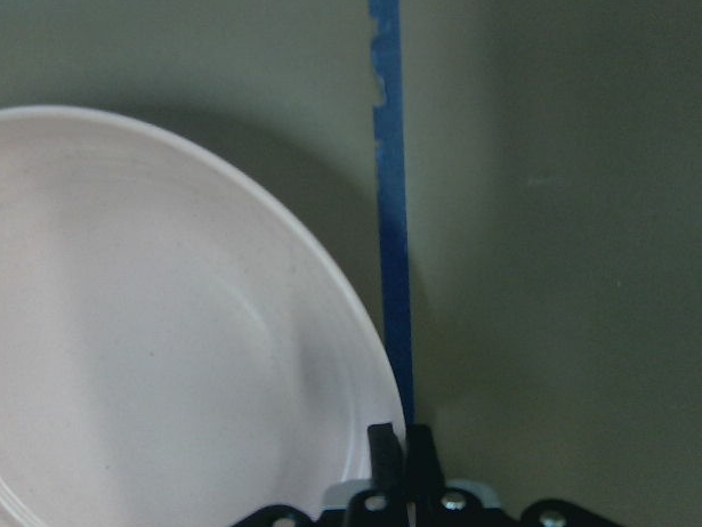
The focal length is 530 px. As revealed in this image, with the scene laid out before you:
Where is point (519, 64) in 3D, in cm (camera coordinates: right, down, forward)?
(5.5, -6.5, 17.2)

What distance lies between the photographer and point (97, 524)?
0.703 feet

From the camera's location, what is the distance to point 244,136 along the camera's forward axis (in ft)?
0.632

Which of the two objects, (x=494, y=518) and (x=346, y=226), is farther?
(x=346, y=226)

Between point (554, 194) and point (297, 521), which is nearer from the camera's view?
point (297, 521)

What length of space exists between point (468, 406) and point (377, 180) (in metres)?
0.090

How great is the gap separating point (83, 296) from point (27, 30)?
3.89 inches

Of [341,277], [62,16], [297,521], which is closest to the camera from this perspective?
[297,521]

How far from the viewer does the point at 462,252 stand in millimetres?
185

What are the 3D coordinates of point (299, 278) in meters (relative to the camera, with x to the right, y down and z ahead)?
(-0.017, 0.005, 0.178)

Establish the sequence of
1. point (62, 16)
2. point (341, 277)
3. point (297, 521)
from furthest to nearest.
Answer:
point (62, 16) → point (341, 277) → point (297, 521)

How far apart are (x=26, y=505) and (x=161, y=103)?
0.561ft

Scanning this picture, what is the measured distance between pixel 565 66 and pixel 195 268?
0.469 ft

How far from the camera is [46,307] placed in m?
0.198

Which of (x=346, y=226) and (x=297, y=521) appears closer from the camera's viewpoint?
(x=297, y=521)

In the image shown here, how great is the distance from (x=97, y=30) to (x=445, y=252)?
5.81 inches

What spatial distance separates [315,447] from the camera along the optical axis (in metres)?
0.193

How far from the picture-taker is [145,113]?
0.196m

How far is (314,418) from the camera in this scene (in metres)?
0.192

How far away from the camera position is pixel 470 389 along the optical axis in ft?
0.636

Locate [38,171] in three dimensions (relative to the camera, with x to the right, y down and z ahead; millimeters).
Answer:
(-104, -31, 177)

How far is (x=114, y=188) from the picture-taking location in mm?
181

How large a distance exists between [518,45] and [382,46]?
1.74 inches
